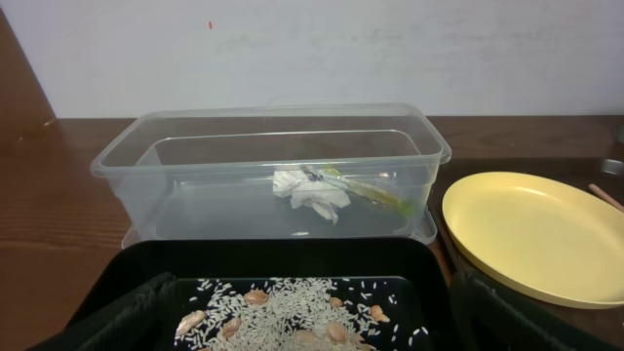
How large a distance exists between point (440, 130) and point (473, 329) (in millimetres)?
507

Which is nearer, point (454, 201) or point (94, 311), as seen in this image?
point (94, 311)

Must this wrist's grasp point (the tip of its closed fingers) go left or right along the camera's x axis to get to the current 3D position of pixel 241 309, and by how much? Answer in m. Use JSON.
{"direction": "left", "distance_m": 0.059}

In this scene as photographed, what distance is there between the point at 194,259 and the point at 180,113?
0.180 metres

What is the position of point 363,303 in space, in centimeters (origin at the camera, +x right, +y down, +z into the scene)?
(4.1, 10.6, 26.4)

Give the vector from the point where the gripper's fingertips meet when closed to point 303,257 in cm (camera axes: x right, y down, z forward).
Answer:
(-0.9, 3.8, 18.4)

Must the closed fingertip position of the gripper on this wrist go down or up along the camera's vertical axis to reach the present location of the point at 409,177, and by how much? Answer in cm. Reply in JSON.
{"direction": "up", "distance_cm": 3.2}

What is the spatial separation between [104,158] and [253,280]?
0.168 meters

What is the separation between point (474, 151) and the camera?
1.579 feet

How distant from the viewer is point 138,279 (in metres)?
0.275

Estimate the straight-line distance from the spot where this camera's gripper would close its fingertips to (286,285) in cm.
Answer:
19.6

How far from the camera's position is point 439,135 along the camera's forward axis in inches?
11.53

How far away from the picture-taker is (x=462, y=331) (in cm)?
8.9

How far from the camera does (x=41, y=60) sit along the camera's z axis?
0.560 meters

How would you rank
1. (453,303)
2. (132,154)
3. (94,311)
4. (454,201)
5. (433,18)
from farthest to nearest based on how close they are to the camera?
(433,18)
(454,201)
(132,154)
(94,311)
(453,303)

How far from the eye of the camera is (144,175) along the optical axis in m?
0.260

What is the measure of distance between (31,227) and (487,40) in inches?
27.10

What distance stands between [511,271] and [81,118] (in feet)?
2.456

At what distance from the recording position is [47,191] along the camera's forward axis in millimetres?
414

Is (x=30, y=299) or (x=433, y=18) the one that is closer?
(x=30, y=299)

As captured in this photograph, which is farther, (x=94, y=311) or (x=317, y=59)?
(x=317, y=59)

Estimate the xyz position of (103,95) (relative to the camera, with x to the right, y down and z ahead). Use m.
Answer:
(-0.398, -0.154, 0.592)

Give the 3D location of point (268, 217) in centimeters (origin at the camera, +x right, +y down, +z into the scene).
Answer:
(-4.3, 3.9, 30.0)

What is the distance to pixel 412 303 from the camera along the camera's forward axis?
26.2 centimetres

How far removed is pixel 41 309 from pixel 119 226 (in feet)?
0.341

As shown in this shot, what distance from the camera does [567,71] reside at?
541 millimetres

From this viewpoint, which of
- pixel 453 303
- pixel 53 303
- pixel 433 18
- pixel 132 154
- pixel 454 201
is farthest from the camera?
pixel 433 18
